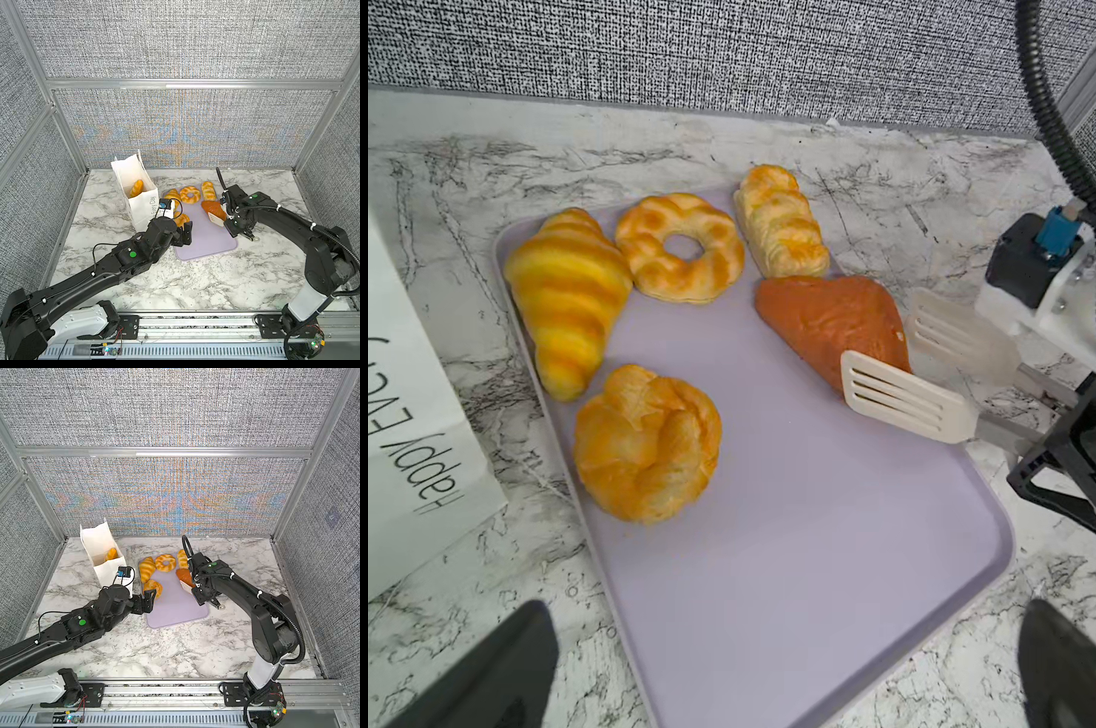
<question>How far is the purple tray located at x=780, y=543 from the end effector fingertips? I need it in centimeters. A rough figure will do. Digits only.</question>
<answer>24</answer>
